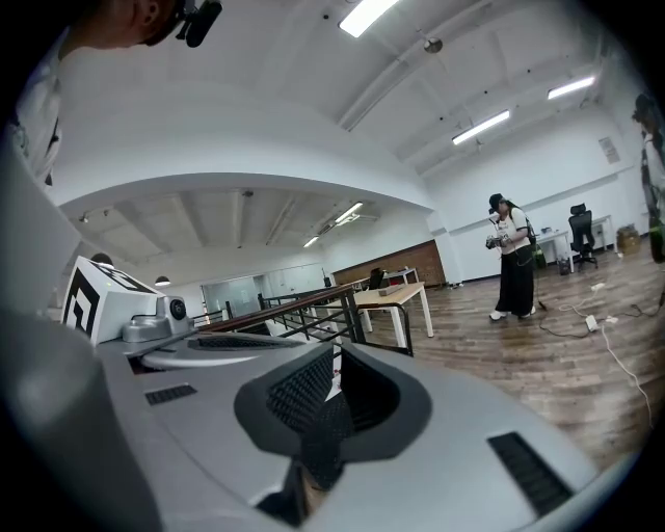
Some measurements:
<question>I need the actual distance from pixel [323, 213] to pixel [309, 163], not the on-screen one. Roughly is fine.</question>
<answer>13ft</answer>
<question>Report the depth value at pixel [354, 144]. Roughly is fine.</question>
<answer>7ft</answer>
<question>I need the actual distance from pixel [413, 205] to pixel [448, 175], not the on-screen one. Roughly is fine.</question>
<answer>6ft</answer>
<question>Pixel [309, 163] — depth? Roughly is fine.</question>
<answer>5ft</answer>
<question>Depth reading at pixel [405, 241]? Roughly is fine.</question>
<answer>16ft</answer>
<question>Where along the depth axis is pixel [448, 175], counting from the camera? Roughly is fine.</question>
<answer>11ft</answer>
